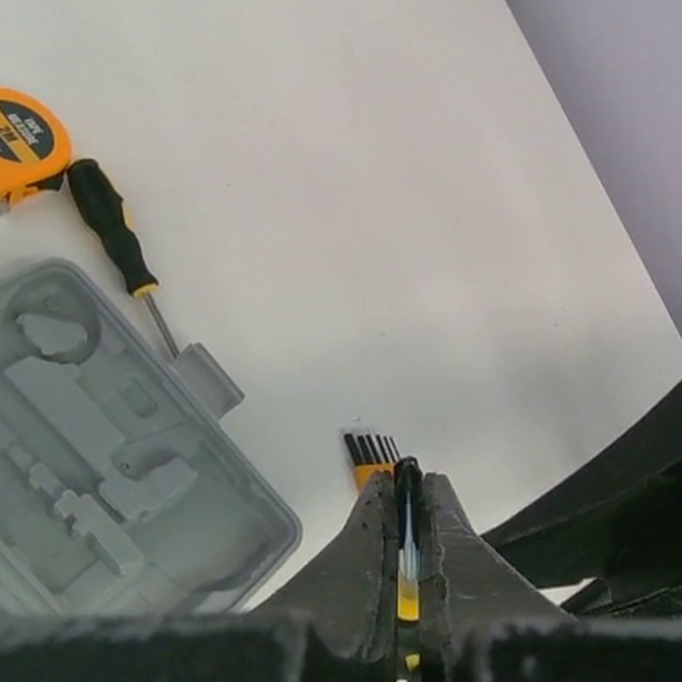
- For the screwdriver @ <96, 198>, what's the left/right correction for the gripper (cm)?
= 17.8 left
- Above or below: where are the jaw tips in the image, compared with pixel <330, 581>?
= above
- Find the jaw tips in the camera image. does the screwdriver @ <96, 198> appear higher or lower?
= higher
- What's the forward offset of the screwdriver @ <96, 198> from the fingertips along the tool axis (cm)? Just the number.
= 26.0
